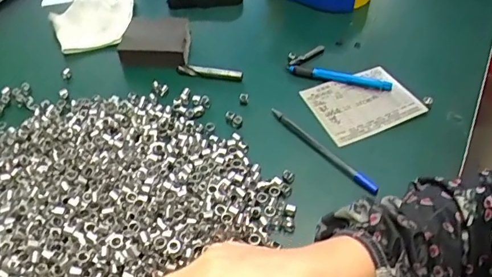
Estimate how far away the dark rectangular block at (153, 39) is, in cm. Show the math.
Edge pixels: (117, 46), (190, 46)
Real size ~ 9.0 cm
Size in pixels = 190 - 117 = 73 px
Focal length ~ 450 px
Depth = focal length * real size / size in pixels = 450 * 9.0 / 73 = 55.5 cm
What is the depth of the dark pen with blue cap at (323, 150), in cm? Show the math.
Edge pixels: (272, 112), (377, 192)
Real size ~ 13.3 cm
Size in pixels = sqrt((377 - 272)**2 + (192 - 112)**2) = 132 px
Depth = focal length * real size / size in pixels = 450 * 13.3 / 132 = 45.3 cm
